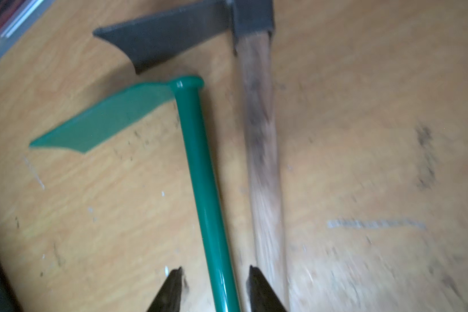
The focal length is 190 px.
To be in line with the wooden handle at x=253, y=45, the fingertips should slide 3 centimetres right.
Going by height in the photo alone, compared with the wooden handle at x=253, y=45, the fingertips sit lower.
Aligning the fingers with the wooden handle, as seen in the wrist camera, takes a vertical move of 10 centimetres up.
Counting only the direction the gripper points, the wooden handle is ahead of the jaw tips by 10 centimetres.
